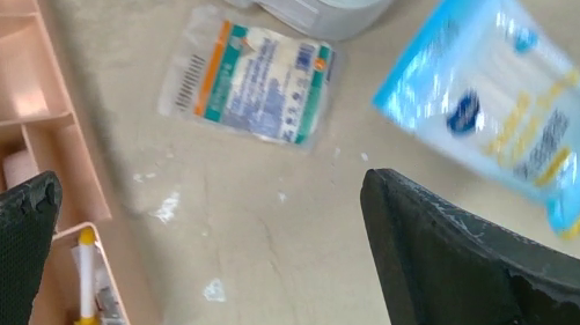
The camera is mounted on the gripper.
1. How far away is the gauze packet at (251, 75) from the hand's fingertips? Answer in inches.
about 9.6 in
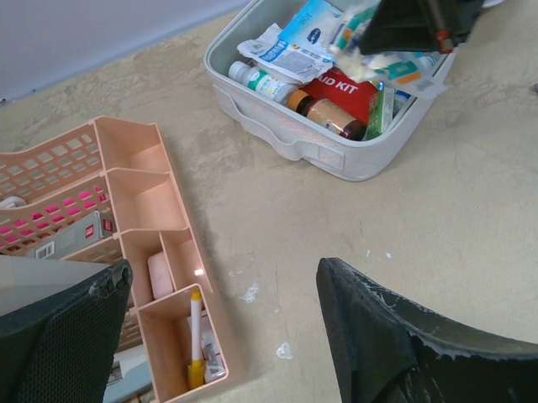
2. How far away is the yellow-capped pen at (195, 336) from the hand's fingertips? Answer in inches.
about 8.8 in
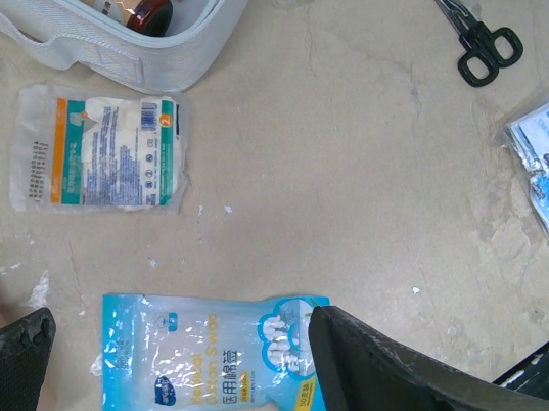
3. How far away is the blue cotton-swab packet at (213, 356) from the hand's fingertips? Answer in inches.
about 7.1 in
